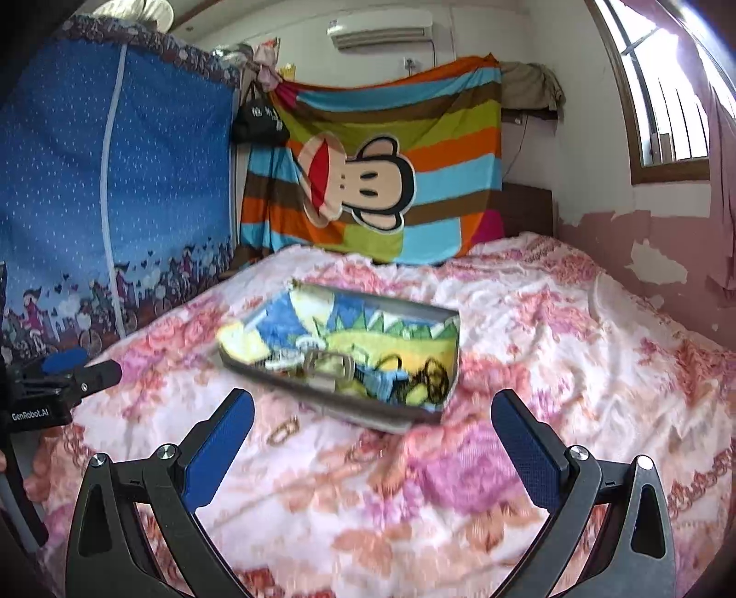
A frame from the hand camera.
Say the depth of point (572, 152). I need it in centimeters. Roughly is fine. 120
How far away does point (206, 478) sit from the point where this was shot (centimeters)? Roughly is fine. 6
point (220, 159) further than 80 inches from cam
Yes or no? no
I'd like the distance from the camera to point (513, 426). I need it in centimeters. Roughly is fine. 8
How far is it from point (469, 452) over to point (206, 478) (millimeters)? 258
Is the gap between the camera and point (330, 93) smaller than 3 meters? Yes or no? yes
